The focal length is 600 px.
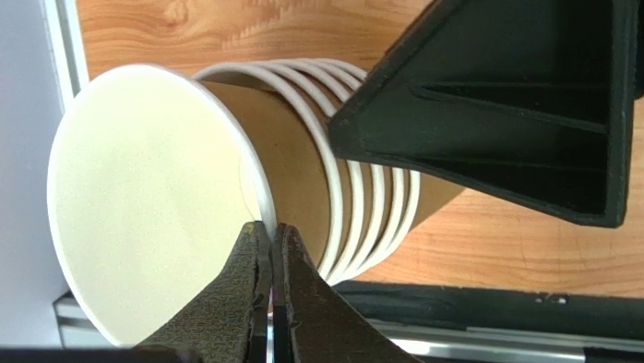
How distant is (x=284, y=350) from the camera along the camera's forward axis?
0.078 meters

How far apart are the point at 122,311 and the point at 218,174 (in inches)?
2.12

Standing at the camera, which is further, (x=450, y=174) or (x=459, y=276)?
(x=459, y=276)

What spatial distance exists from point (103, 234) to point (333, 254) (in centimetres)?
7.3

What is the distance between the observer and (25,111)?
0.397 m

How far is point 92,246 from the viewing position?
18.6 cm

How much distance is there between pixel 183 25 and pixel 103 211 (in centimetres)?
18.5

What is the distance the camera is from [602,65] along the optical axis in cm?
12.9

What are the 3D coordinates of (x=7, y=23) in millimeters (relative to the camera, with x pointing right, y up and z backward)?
(-208, 104, -377)

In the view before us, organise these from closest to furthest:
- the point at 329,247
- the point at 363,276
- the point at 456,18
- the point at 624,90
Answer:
1. the point at 624,90
2. the point at 456,18
3. the point at 329,247
4. the point at 363,276

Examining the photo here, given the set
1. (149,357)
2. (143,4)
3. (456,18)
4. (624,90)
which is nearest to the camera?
(149,357)

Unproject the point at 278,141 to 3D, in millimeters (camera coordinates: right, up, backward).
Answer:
(-12, 11, -162)

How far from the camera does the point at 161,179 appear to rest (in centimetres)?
19.4

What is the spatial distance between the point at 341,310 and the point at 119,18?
310 mm

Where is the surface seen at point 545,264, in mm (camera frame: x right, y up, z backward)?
(123, -46, -342)

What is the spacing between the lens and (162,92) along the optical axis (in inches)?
6.93

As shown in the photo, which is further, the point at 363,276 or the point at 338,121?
the point at 363,276

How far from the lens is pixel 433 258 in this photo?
0.357 meters

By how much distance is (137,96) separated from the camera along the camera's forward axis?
17.4 centimetres

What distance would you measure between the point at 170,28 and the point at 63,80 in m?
0.123

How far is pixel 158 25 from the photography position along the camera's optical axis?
34.6cm

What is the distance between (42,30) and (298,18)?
0.203m

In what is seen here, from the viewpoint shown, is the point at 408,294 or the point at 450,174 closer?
the point at 450,174
